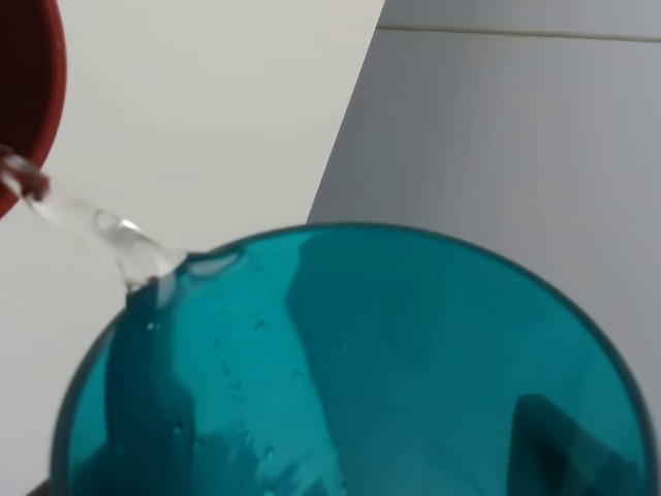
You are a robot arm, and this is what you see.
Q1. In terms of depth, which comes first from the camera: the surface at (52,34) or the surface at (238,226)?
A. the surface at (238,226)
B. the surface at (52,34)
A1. B

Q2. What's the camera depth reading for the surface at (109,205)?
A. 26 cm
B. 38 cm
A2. A

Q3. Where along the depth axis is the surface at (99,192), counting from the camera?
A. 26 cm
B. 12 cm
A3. A

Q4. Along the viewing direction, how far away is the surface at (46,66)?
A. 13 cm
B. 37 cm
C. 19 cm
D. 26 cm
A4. A

